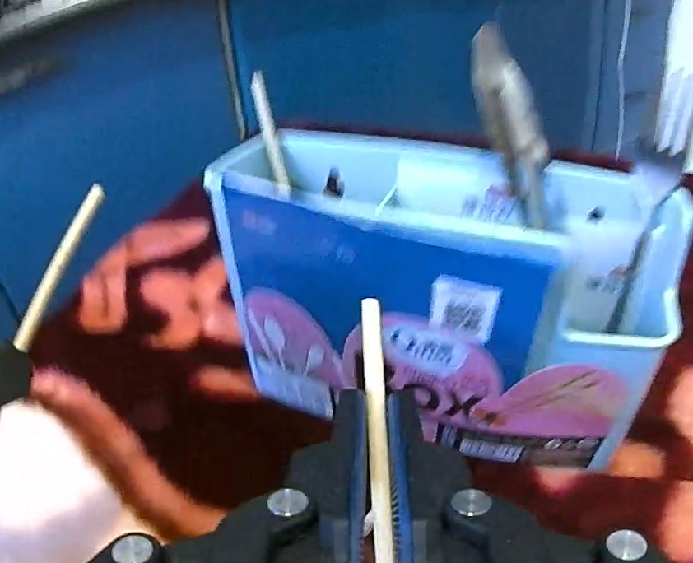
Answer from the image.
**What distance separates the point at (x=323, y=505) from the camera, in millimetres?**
The point at (x=323, y=505) sits about 79 mm away.

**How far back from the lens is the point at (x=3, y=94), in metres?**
Around 0.441 m.

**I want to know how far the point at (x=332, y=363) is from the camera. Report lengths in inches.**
8.0 in or so.

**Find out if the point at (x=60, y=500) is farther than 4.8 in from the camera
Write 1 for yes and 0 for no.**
1

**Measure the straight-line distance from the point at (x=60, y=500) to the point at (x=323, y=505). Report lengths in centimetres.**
They're about 19.7 cm apart.

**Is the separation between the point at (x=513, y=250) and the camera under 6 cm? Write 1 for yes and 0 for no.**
0

